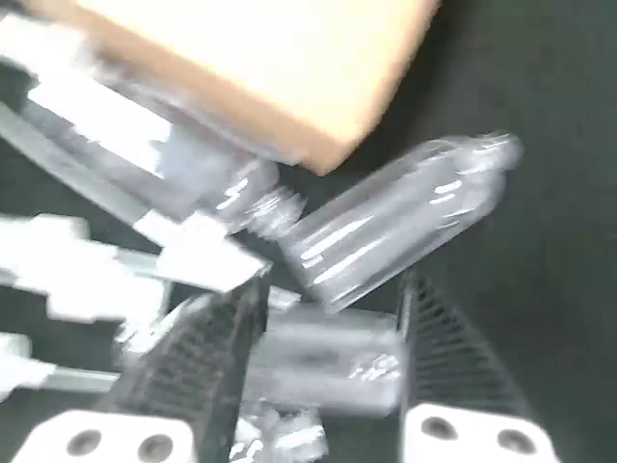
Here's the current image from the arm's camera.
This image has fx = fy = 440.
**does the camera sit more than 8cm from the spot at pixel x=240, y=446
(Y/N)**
Y

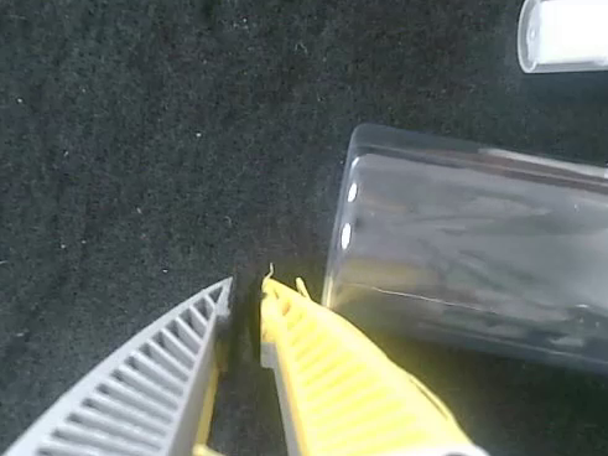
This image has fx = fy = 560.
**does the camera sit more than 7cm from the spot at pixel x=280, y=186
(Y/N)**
Y

